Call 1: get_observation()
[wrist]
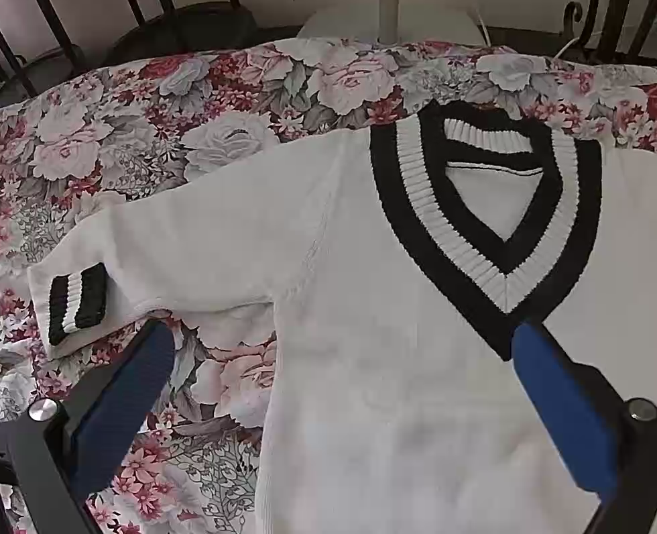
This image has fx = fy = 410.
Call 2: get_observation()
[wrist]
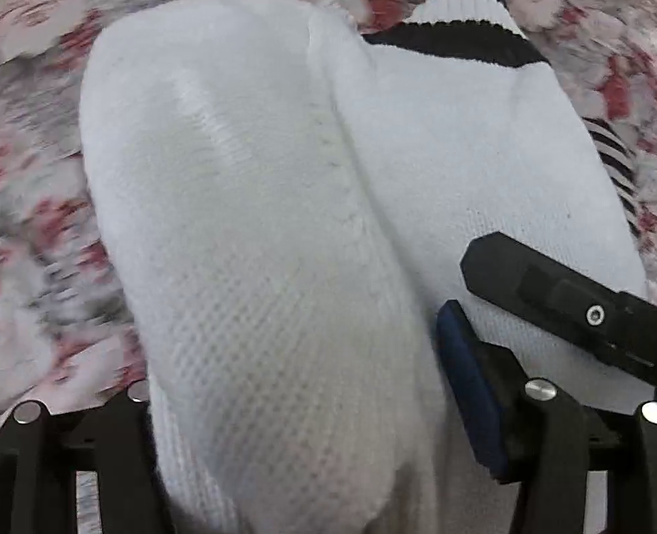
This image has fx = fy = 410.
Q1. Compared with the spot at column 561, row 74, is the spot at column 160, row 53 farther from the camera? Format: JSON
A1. {"result": false}

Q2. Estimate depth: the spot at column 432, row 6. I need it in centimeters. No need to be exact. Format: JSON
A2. {"result_cm": 16}

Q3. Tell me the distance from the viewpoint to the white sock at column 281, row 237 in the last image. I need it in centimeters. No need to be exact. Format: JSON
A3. {"result_cm": 9}

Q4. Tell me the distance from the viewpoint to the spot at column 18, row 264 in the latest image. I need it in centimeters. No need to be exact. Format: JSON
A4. {"result_cm": 21}

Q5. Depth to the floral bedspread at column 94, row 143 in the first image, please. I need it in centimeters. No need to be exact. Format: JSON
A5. {"result_cm": 39}

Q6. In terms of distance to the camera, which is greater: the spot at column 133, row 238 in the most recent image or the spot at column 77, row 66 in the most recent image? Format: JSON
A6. {"result": "spot at column 77, row 66 in the most recent image"}

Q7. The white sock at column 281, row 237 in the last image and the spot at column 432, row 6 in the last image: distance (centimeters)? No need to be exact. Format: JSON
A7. {"result_cm": 14}

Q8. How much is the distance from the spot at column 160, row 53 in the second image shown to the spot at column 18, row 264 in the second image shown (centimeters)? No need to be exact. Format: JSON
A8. {"result_cm": 20}

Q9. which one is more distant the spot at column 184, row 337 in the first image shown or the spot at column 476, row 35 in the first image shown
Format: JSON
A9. {"result": "spot at column 476, row 35 in the first image shown"}

